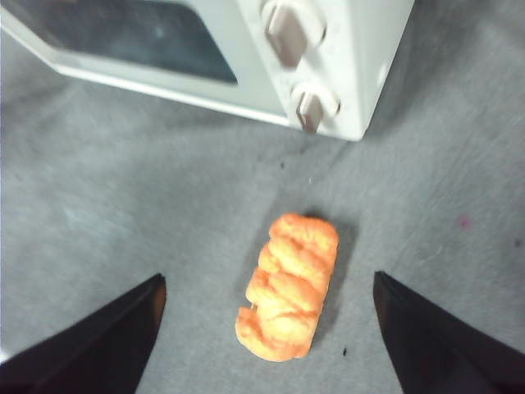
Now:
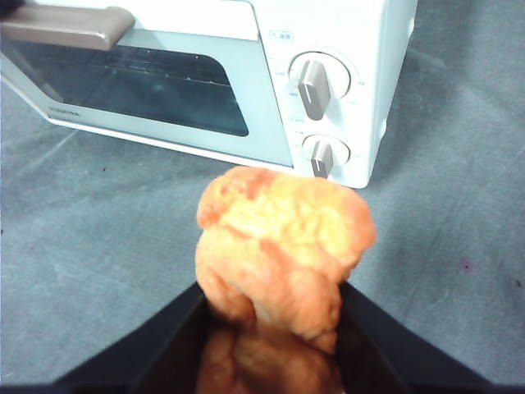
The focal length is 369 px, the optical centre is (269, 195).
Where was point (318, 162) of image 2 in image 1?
[304, 116]
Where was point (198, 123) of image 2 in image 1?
[189, 70]
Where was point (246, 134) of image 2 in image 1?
[236, 83]
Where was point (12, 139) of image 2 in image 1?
[26, 88]
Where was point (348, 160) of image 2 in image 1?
[338, 112]
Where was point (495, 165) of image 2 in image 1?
[509, 115]
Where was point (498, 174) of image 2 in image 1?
[511, 125]
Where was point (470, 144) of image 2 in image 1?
[485, 91]
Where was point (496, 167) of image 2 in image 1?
[510, 118]
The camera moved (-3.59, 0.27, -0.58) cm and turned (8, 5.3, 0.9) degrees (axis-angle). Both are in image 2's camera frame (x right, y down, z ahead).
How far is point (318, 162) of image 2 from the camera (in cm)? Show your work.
In image 1: (304, 116)
Lens distortion: small
Corrected for the turn = (304, 116) rotated by (-8, -5.3, -0.9) degrees = (269, 169)
Disparity in x = 269 - 318 = -49 px
Pixels from centre = 269 - 269 = 0 px
Depth = (focal length × move right - pixels from centre × move ahead) / disparity = (369 × (-3.59) - 0 × (-0.58)) / (-49) = (-1324.71 - 0) / (-49) = -1324.71 / (-49) = 27.0 cm
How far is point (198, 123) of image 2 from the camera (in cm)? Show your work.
In image 1: (189, 70)
Lens distortion: small
Corrected for the turn = (189, 70) rotated by (-8, -5.3, -0.9) degrees = (154, 124)
Disparity in x = 154 - 198 = -44 px
Pixels from centre = 154 - 269 = -115 px
Depth = (focal length × move right - pixels from centre × move ahead) / disparity = (369 × (-3.59) - (-115) × (-0.58)) / (-44) = (-1324.71 - 66.7) / (-44) = -1391.41 / (-44) = 31.6 cm
